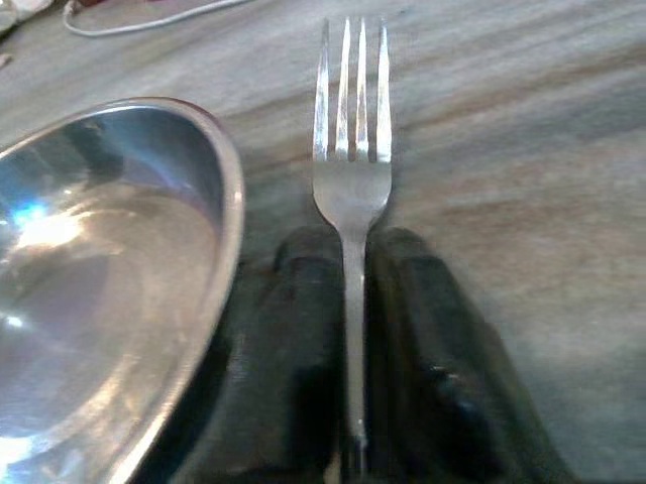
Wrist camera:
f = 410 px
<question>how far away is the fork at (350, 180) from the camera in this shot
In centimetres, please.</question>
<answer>Looking through the camera, the fork at (350, 180) is about 12.4 centimetres away.</answer>
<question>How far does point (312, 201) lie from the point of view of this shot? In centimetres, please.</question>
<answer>The distance between the lens and point (312, 201) is 13.1 centimetres.</answer>
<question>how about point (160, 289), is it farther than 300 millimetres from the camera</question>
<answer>No.</answer>
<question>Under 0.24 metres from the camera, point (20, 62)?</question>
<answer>No.</answer>
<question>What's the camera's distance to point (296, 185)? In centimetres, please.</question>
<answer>From the viewpoint of this photo, point (296, 185) is 12.8 centimetres away.</answer>
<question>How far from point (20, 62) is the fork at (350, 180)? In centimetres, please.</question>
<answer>The fork at (350, 180) and point (20, 62) are 37.0 centimetres apart.</answer>
